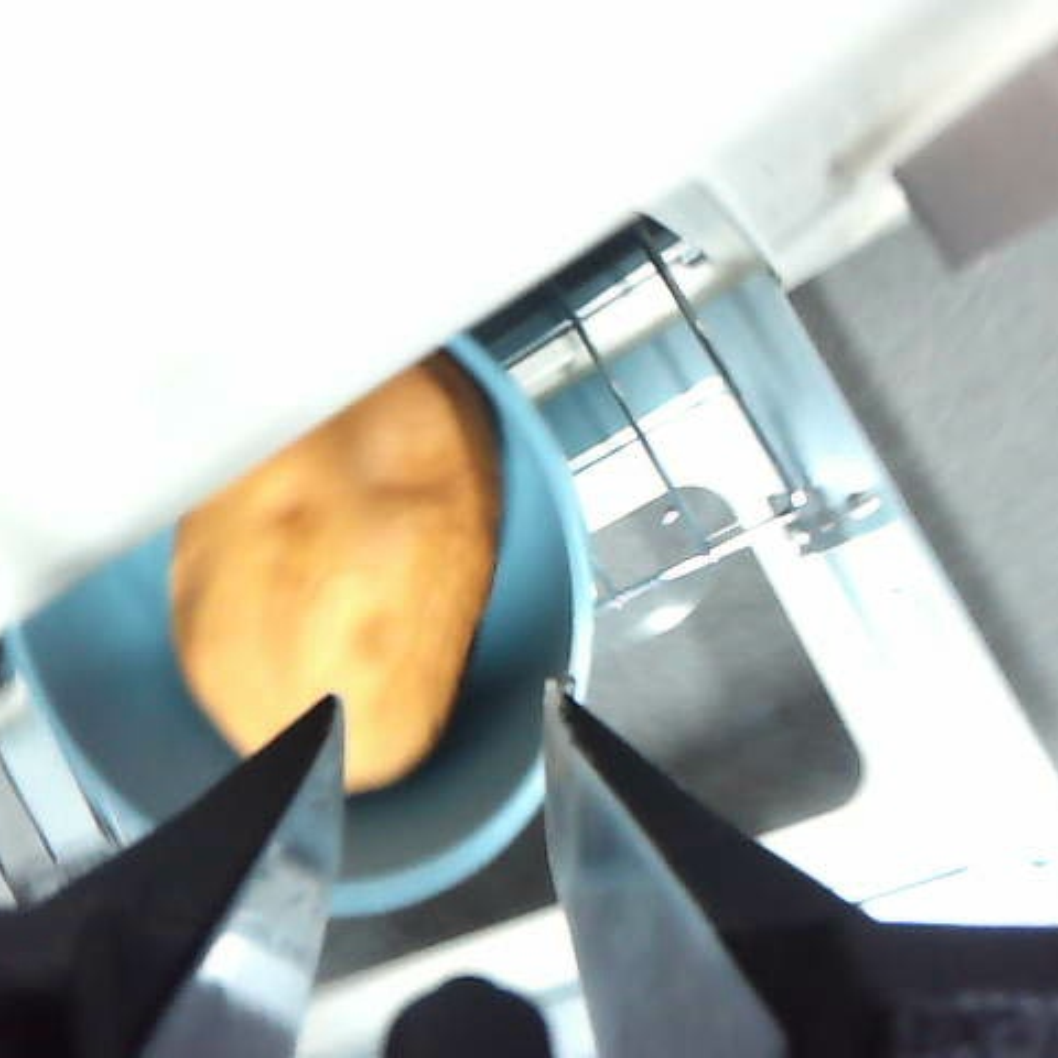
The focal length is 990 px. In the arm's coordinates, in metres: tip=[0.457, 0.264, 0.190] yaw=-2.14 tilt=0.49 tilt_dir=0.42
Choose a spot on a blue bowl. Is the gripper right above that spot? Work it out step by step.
Blue bowl: pixel (536, 576)
Going straight down, the gripper lands at: (559, 648)
Error right in the picture: about -0.008 m
Error up in the picture: about 0.010 m
Picture right, in the arm's axes = (cos(yaw), sin(yaw)) = (cos(-2.14), sin(-2.14)) = (-0.539, -0.842)
Picture up, in the arm's axes = (-sin(yaw), cos(yaw)) = (0.842, -0.539)
Move = error right * picture right + error up * picture up = -0.008 * (-0.539, -0.842) + 0.010 * (0.842, -0.539) = (0.013, 0.001) m
Goal = tip + move = (0.457, 0.264) + (0.013, 0.001) = (0.470, 0.265) m
Length of the move = sqrt(0.013^2 + 0.001^2) = 0.013 m
Lined up (within 0.02 m)? 0.013 < 0.02, so yes
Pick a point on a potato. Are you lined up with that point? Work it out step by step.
Potato: pixel (340, 594)
Going straight down, the gripper lands at: (559, 648)
Error right in the picture: about -0.033 m
Error up in the picture: about 0.010 m
Picture right, in the arm's axes = (cos(yaw), sin(yaw)) = (cos(-2.14), sin(-2.14)) = (-0.539, -0.842)
Picture up, in the arm's axes = (-sin(yaw), cos(yaw)) = (0.842, -0.539)
Move = error right * picture right + error up * picture up = -0.033 * (-0.539, -0.842) + 0.010 * (0.842, -0.539) = (0.026, 0.022) m
Goal = tip + move = (0.457, 0.264) + (0.026, 0.022) = (0.483, 0.286) m
Length of the move = sqrt(0.026^2 + 0.022^2) = 0.034 m
Lined up (within 0.02 m)? 0.034 >= 0.02, so no
